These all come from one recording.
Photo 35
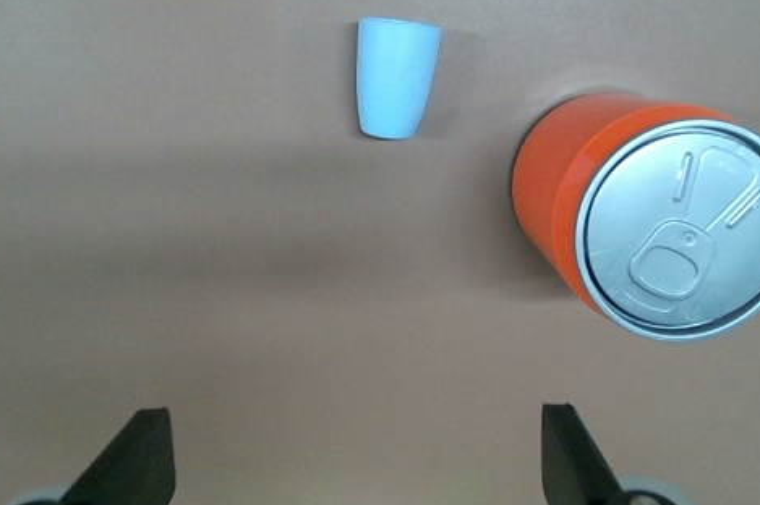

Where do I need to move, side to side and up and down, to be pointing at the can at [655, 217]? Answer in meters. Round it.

right by 0.20 / up by 0.00

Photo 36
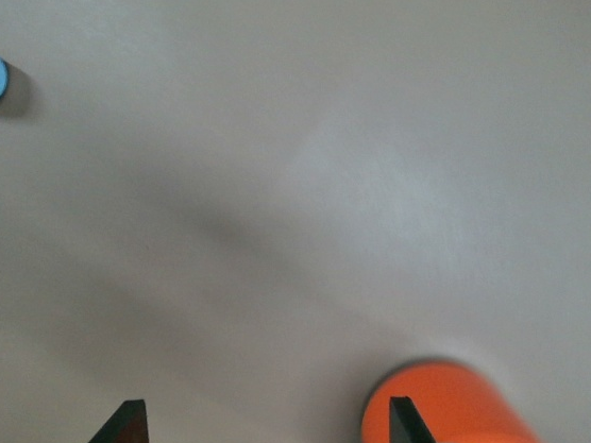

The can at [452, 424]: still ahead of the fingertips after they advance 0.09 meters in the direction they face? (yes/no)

Yes.

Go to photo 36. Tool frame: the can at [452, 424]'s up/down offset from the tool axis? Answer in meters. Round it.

down by 0.12

